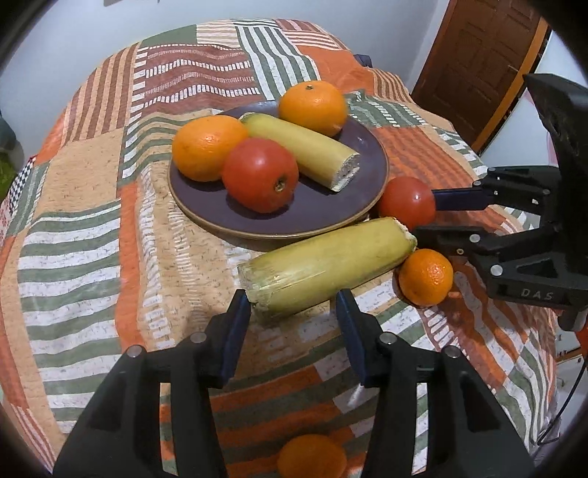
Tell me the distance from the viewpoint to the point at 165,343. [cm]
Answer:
around 10.7 centimetres
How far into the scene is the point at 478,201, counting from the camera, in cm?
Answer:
around 12.7 centimetres
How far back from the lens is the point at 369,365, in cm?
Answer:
around 6.5 centimetres
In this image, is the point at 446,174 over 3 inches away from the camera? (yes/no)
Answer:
yes
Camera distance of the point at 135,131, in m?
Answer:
around 0.193 metres
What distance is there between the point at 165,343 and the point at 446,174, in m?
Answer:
around 0.296 metres
